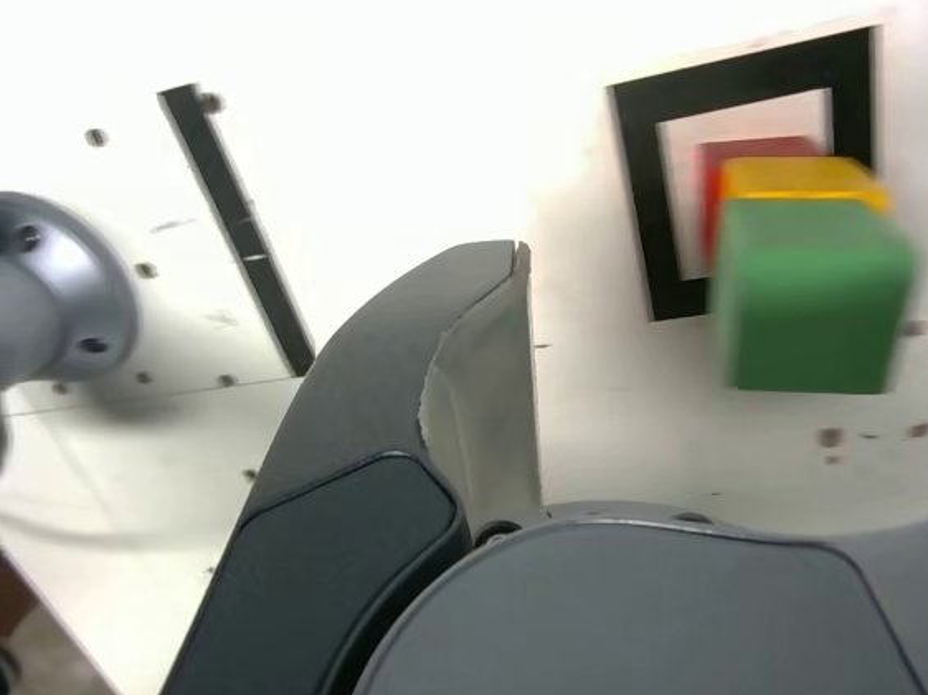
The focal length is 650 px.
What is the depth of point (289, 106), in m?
0.274
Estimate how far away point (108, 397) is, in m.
0.367
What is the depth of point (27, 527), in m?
0.434
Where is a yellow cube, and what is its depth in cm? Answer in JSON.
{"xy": [826, 175], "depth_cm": 19.9}
